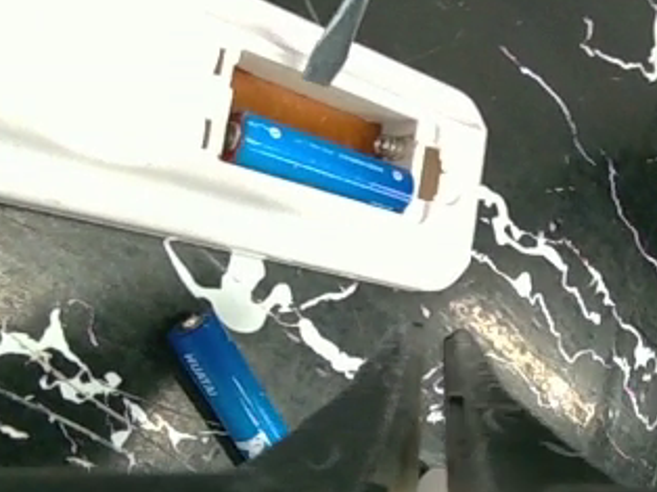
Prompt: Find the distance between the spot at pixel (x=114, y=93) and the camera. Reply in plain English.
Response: Depth: 14.4 centimetres.

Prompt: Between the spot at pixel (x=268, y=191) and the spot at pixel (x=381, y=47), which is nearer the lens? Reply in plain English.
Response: It's the spot at pixel (x=268, y=191).

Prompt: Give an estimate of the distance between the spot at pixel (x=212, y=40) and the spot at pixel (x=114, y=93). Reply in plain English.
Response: Somewhere around 2.1 centimetres.

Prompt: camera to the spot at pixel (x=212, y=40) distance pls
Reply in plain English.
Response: Approximately 15.2 centimetres.

